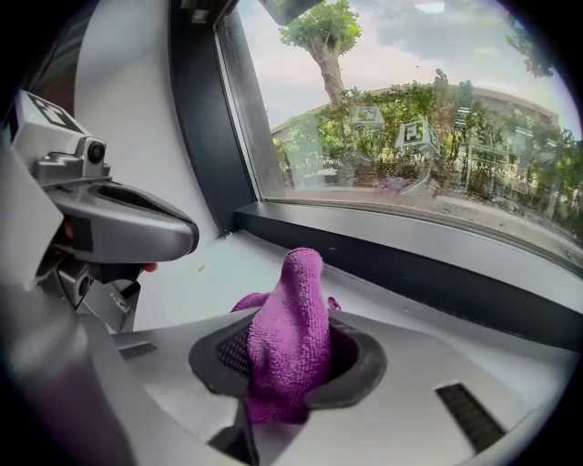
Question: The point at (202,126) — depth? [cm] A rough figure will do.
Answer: Looks like 21cm.

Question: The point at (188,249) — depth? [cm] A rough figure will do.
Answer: Looks like 8cm.

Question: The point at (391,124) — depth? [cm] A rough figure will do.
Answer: Looks like 11cm.

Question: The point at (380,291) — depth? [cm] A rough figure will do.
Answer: Looks like 12cm.

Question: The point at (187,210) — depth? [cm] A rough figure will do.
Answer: Looks like 27cm.

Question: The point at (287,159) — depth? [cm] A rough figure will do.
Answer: Looks like 26cm.

